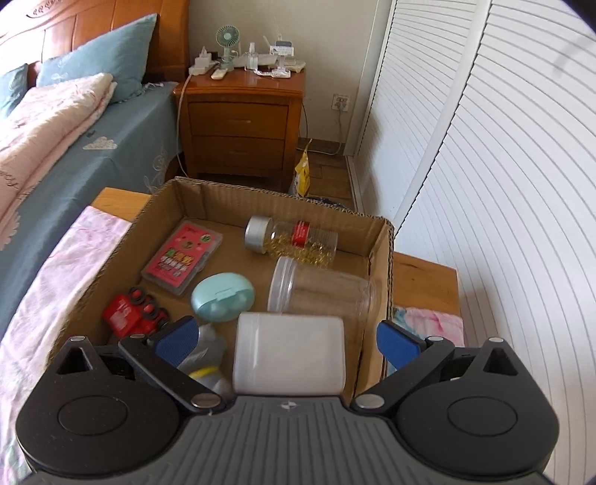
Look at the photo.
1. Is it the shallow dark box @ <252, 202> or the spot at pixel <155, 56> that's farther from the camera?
No shallow dark box in this image.
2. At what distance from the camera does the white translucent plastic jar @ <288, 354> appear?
Approx. 7.8 inches.
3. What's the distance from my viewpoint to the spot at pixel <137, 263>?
Approx. 10.5 inches.
